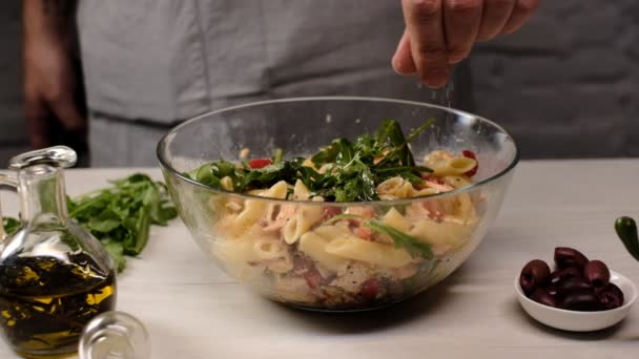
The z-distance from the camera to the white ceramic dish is 81.9 cm.
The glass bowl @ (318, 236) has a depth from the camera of 80.4 cm.
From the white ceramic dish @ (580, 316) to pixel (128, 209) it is 40.3 cm.
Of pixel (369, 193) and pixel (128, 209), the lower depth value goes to pixel (369, 193).
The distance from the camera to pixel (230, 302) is 89.7 cm.
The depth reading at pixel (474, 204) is 83.8 cm.
